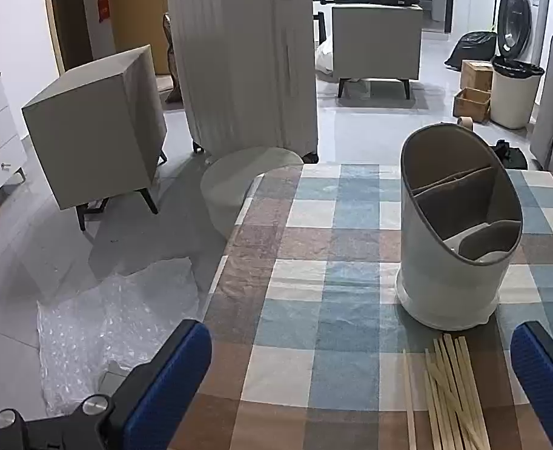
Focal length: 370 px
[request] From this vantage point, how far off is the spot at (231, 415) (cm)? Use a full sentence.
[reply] The depth of the spot at (231, 415) is 30.9 cm.
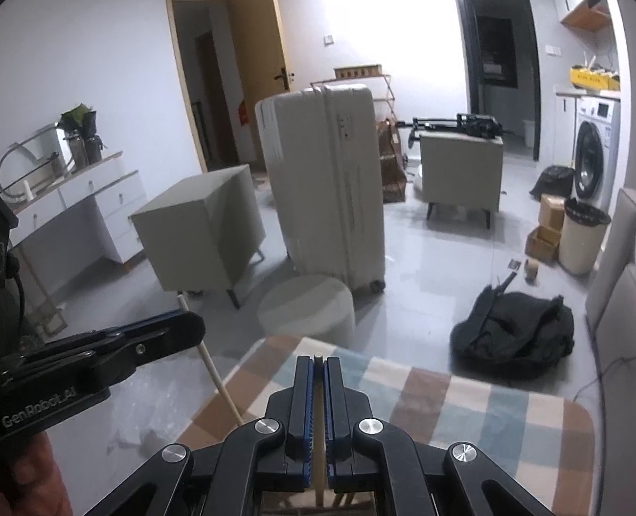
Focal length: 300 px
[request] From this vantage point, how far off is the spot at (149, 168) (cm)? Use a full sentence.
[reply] The depth of the spot at (149, 168) is 198.8 cm.
